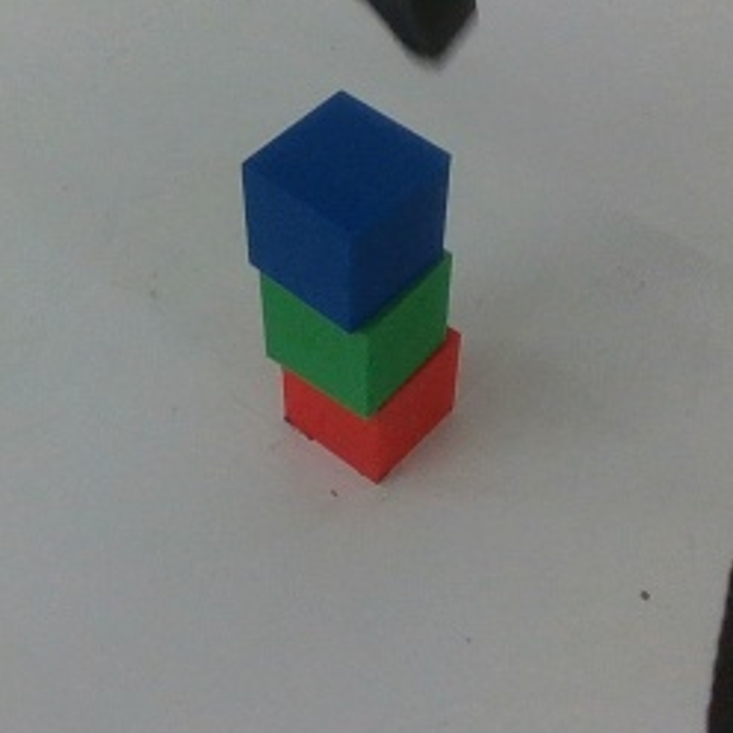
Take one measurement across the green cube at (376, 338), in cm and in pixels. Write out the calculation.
Real span: about 6.7 cm
Opposite edges: (267, 351), (443, 331)
Apparent span = sqrt((443 - 267)^2 + (351 - 331)^2) = 177 px
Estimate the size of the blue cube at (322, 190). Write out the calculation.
Real span: about 7.1 cm
Opposite edges: (261, 148), (429, 264)
Apparent span = sqrt((429 - 261)^2 + (264 - 148)^2) = 204 px
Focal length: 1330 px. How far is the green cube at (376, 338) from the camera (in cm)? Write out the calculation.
Distance = focal length * real span / apparent span = 1330 * 6.7 / 177 = 50.3 cm
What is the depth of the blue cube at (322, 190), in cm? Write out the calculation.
Distance = focal length * real span / apparent span = 1330 * 7.1 / 204 = 46.3 cm
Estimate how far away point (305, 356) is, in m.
0.499
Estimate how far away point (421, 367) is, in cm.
50.4
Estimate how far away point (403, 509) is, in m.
0.522
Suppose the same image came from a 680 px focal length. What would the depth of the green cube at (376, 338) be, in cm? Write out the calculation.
Distance = focal length * real span / apparent span = 680 * 6.7 / 177 = 25.7 cm
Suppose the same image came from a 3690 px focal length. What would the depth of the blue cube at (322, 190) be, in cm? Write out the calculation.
Distance = focal length * real span / apparent span = 3690 * 7.1 / 204 = 128.4 cm
